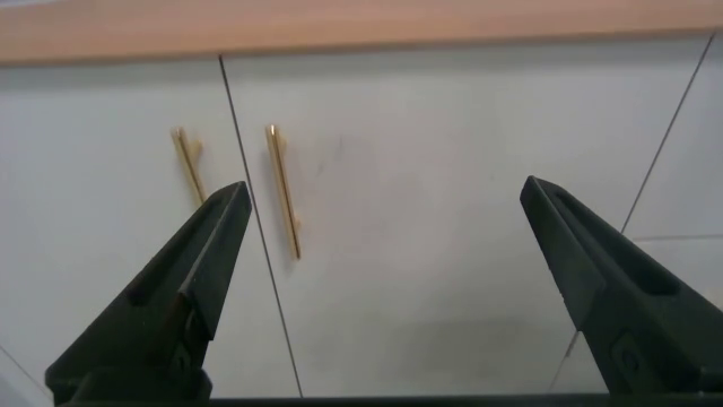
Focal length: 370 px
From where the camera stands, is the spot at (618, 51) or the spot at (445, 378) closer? spot at (618, 51)
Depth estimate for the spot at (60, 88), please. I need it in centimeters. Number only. 28
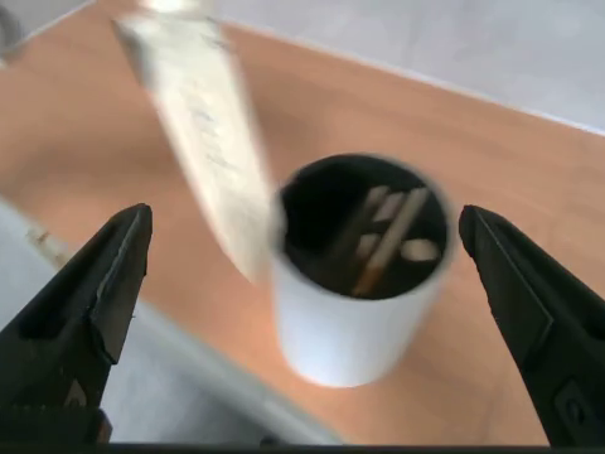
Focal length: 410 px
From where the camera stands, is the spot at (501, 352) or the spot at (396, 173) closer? spot at (396, 173)
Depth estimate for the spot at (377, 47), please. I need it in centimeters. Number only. 75
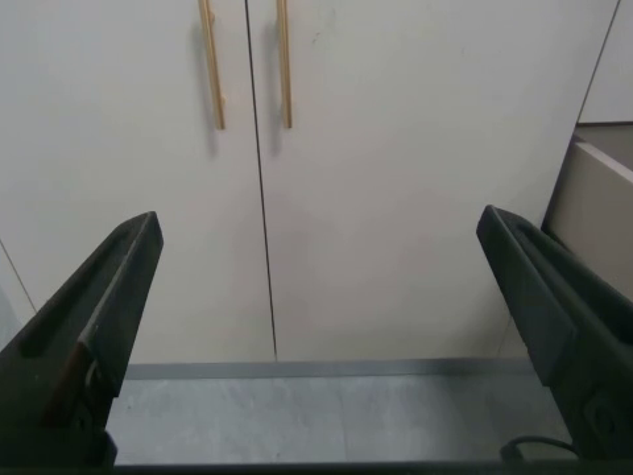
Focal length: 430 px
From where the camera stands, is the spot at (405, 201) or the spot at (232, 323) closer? spot at (405, 201)
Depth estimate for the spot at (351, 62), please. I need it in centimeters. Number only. 49
